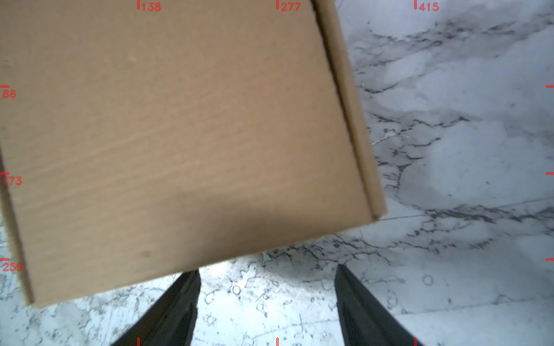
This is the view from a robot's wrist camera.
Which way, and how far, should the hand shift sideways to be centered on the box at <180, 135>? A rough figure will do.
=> left by 3cm
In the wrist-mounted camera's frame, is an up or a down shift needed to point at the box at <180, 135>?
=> up
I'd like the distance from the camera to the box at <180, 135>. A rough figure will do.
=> 7cm
